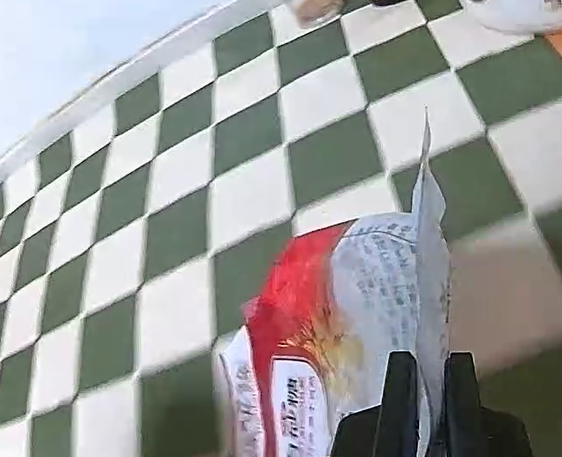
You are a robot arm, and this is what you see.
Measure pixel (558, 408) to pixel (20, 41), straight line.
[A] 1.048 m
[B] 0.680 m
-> [B]
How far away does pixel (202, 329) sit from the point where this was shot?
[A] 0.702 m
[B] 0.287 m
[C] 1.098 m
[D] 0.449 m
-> [D]
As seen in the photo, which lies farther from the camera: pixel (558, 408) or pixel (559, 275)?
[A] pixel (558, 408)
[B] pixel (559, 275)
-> [B]
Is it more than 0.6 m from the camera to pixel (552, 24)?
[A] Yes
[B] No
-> [B]
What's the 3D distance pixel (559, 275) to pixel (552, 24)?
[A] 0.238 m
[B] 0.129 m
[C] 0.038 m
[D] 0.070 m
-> [A]
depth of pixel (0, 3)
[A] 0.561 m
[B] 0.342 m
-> [A]
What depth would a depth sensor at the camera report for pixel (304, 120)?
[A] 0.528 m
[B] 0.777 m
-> [A]
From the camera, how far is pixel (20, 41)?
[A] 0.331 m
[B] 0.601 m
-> [B]
